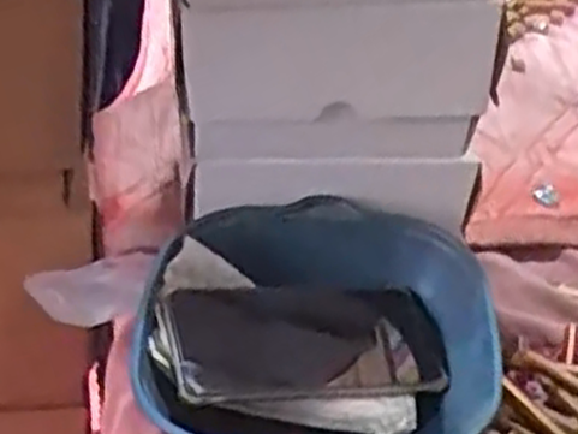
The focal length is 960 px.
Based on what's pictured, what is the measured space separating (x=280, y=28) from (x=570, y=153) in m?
0.352

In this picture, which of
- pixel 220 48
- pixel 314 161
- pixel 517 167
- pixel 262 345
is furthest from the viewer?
pixel 517 167

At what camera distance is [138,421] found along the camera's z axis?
1.775 feet

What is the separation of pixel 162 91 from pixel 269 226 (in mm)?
240

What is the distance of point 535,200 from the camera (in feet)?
2.334

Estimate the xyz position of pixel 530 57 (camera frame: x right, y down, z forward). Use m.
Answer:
(0.222, -0.147, 0.876)

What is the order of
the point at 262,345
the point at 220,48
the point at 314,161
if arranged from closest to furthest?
the point at 220,48 → the point at 314,161 → the point at 262,345

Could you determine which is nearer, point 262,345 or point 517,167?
point 262,345

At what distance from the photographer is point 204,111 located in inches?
21.22

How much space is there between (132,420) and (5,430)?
0.154 m

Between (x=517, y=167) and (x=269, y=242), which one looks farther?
(x=517, y=167)

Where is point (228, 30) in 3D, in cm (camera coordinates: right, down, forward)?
(-3.1, -9.7, 50.4)

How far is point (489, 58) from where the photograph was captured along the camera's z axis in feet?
1.757

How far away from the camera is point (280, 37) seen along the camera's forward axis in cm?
51.6

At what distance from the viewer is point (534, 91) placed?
2.747 feet

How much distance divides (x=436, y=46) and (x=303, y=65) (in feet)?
0.242

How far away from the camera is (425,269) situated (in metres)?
0.563

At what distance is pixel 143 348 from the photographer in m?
0.500

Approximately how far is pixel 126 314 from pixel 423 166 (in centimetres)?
19.6

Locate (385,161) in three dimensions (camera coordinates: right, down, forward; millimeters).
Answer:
(58, -33, 573)

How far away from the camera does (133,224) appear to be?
650 mm

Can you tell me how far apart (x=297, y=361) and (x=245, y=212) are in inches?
5.72

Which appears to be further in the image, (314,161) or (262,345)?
(262,345)
